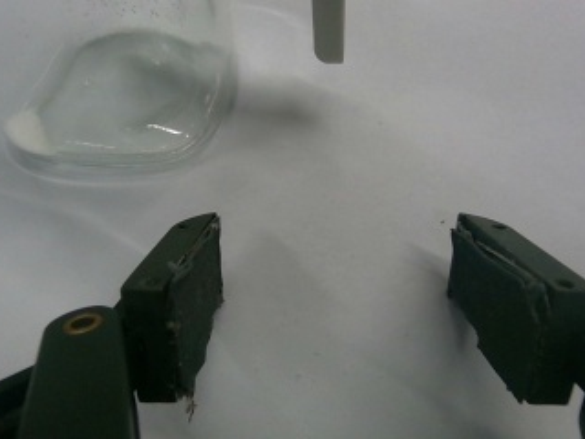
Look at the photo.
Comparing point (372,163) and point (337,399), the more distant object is point (372,163).
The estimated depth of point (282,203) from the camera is 122 mm.
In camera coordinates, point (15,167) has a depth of 132 mm.
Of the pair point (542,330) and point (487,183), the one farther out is point (487,183).
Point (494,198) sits 121 mm from the camera.
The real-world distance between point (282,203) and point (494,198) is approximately 66 mm.
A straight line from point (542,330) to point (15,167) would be 152 mm long.
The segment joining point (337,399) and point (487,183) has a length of 80 mm.
